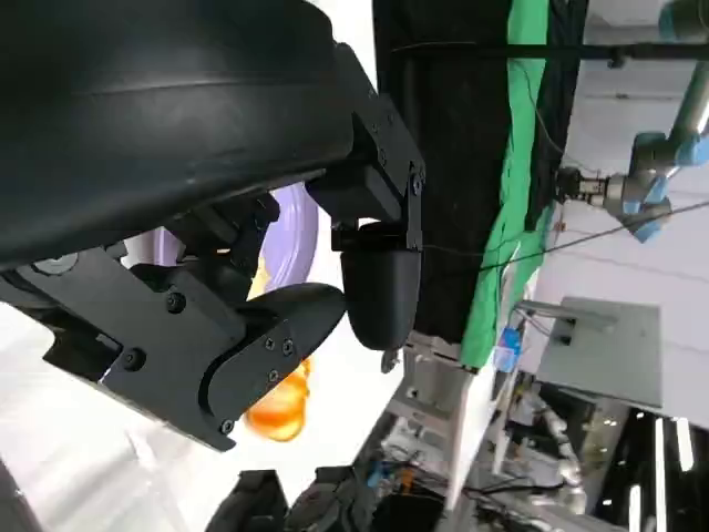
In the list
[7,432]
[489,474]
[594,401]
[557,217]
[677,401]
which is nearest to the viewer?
[7,432]

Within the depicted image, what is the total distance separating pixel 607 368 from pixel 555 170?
1.875 feet

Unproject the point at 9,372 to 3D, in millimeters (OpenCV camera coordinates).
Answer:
(-206, 62, 253)

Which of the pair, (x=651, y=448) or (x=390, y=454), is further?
(x=651, y=448)

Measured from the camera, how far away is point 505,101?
0.830 metres

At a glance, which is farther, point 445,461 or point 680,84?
point 445,461

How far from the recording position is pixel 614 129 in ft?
5.182

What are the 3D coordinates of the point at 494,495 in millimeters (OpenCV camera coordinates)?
(663, 1131, 2137)

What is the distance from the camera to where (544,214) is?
4.104 ft

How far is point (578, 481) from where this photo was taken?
6.357 ft

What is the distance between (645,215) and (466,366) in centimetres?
64.2

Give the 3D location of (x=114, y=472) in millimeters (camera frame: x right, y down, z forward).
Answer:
(-186, 156, 326)

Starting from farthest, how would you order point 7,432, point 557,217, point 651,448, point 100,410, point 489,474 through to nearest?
point 651,448
point 489,474
point 557,217
point 100,410
point 7,432

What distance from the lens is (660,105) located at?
149.1cm

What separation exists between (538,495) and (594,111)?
1696 millimetres

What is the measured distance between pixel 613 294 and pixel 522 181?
113.7 centimetres

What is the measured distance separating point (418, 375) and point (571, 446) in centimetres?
96.3

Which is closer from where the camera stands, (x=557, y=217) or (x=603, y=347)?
(x=603, y=347)

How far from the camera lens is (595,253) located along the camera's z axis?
178.2cm

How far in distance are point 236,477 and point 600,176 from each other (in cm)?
114.2

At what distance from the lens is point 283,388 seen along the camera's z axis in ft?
1.484

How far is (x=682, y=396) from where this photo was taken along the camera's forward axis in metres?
1.780

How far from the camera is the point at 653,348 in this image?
1.208m
